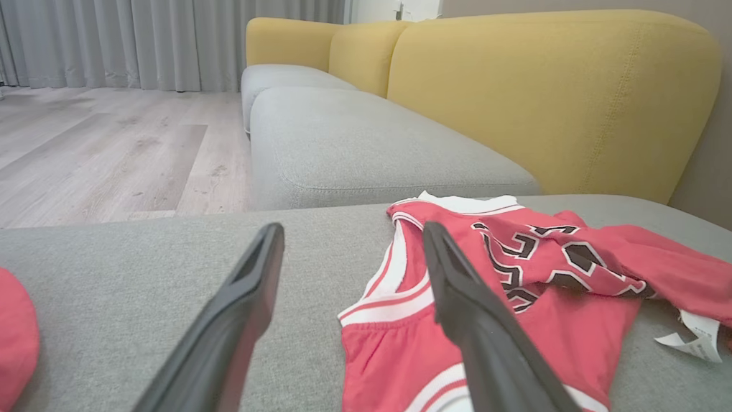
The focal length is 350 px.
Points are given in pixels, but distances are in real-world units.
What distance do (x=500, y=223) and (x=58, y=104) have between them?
119.79 inches

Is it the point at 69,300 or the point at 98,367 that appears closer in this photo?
the point at 98,367

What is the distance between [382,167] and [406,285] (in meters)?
0.397

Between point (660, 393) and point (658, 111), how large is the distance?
0.665m

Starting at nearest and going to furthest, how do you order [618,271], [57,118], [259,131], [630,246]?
[618,271]
[630,246]
[259,131]
[57,118]

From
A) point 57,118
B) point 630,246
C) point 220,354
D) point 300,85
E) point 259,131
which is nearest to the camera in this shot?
point 220,354

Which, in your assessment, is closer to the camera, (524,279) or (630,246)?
(524,279)

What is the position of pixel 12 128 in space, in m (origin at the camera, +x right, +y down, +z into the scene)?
(-1.889, -0.416, 1.726)

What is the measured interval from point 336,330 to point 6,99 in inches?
132.09

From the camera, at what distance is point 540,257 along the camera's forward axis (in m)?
0.275

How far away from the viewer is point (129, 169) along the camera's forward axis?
138.3 centimetres

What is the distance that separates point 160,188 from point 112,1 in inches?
101.46

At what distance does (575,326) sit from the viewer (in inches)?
9.54

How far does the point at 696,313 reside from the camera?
257mm

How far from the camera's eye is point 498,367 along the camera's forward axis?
65mm

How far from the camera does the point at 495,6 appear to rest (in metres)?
1.398

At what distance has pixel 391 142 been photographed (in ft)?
2.444

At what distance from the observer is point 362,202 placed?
599 millimetres

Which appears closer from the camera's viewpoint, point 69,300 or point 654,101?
point 69,300

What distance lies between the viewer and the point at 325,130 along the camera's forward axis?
2.615 ft

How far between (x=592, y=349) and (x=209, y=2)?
3.619m

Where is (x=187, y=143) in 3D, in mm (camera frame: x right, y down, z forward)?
(-923, -324, 1769)

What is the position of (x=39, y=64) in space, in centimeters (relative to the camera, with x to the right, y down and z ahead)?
(-270.6, -117.9, 269.5)
